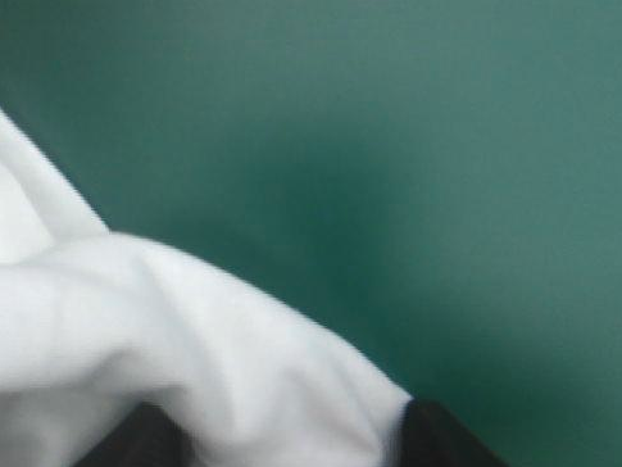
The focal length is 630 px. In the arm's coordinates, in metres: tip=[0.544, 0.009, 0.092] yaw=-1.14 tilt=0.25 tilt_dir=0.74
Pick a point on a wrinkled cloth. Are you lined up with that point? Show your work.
Wrinkled cloth: pixel (31, 322)
Spot straight below the gripper: (291, 443)
Gap right in the picture ≈ -0.039 m
Gap up in the picture ≈ 0.027 m
Picture right, in the arm's axes = (cos(yaw), sin(yaw)) = (cos(-1.14), sin(-1.14)) = (0.418, -0.909)
Picture up, in the arm's axes = (-sin(yaw), cos(yaw)) = (0.909, 0.418)
Move = gap right × picture right + gap up × picture up = -0.039 × (0.418, -0.909) + 0.027 × (0.909, 0.418) = (0.008, 0.047) m
New position = tip + move = (0.544, 0.009) + (0.008, 0.047) = (0.552, 0.056) m
Distance to move = √(0.008² + 0.047²) = 0.048 m
Lined up (within 0.02 m)? 0.048 ≥ 0.02, so no
